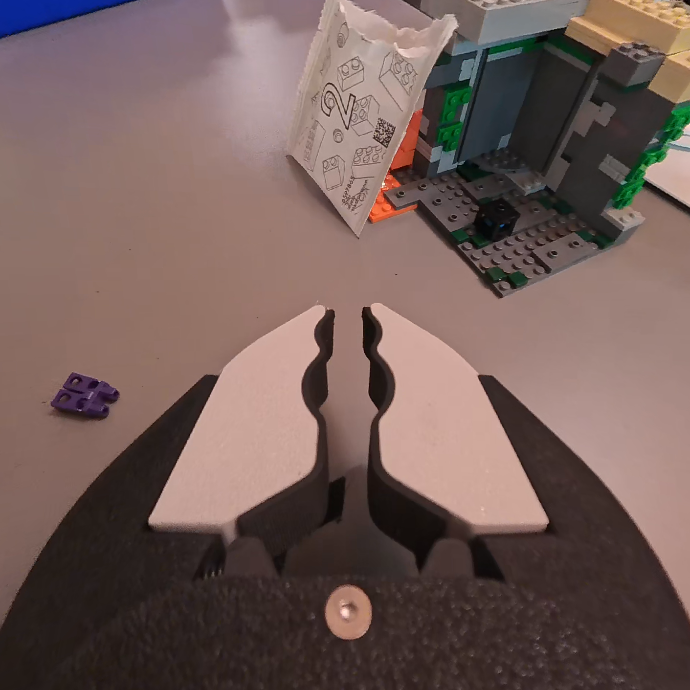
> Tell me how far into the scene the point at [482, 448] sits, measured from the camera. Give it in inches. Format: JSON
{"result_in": 3}
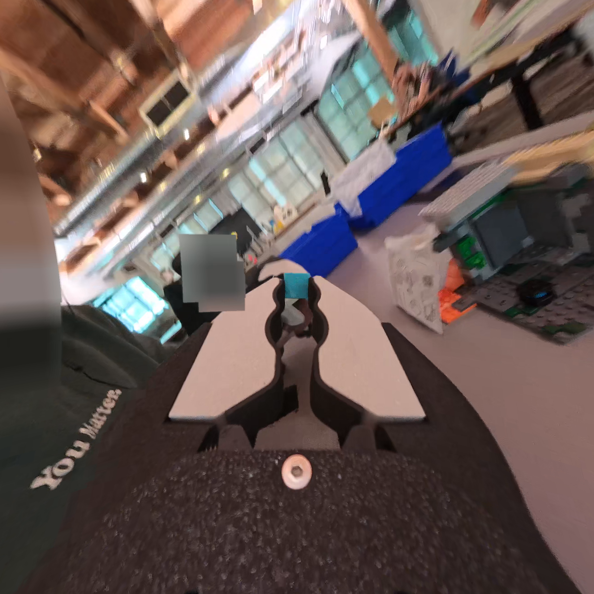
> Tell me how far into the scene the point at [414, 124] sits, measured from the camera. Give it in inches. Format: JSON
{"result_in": 115}
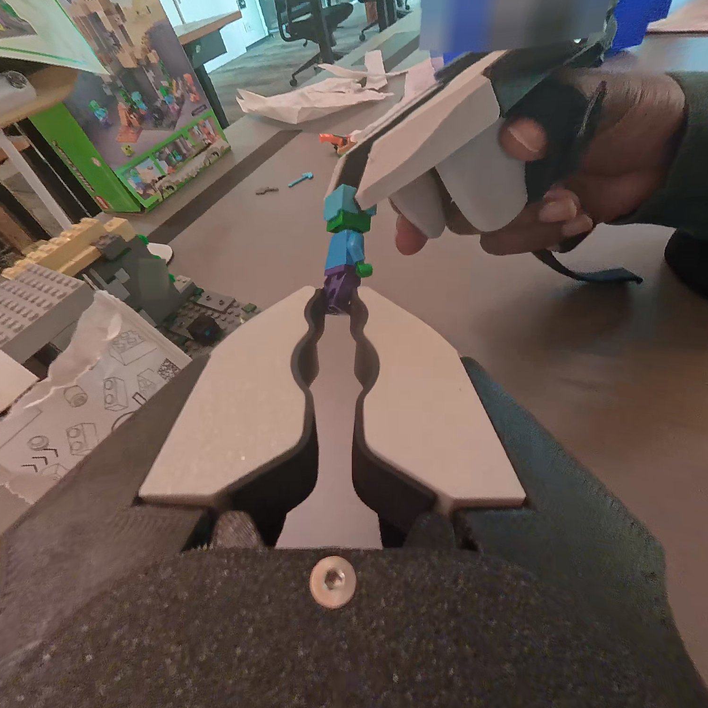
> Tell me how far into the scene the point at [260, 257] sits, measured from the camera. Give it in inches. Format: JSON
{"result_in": 14}
